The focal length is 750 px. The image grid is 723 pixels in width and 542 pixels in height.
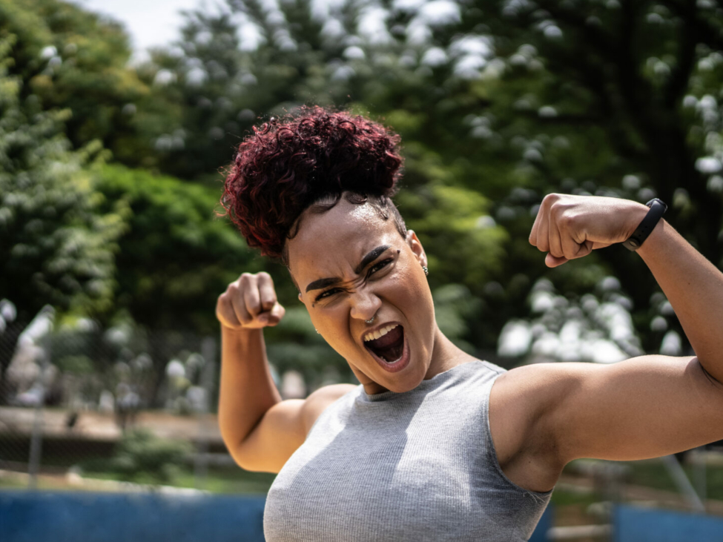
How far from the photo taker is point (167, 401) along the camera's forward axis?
429 inches

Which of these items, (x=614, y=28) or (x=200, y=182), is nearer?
(x=614, y=28)

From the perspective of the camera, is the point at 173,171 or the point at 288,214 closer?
the point at 288,214

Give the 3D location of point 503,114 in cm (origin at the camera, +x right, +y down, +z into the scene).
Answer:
(224, -248, 1184)

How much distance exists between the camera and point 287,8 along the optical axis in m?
17.8

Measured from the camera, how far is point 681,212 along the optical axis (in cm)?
1200

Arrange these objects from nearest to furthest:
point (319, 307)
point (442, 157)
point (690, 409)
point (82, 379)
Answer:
point (690, 409) < point (319, 307) < point (82, 379) < point (442, 157)

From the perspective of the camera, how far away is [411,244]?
1.67 m

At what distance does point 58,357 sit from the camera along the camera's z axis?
32.2 feet

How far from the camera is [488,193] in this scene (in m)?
16.2

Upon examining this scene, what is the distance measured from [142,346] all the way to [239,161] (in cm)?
910

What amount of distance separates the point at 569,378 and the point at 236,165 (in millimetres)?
857

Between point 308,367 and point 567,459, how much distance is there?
40.8 feet

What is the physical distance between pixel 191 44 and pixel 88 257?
7.90 meters

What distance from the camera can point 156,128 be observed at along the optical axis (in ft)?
56.9

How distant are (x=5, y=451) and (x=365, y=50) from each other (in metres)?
10.2

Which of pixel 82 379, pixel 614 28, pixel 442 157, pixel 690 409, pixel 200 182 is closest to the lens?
pixel 690 409

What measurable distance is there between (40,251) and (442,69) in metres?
6.64

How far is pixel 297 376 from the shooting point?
1294 centimetres

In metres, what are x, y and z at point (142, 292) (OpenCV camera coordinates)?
(-5.06, 0.50, 17.82)

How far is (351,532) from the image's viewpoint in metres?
1.36

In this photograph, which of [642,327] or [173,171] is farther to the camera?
[173,171]

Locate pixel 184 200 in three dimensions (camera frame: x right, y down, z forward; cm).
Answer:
(-385, -154, 1673)
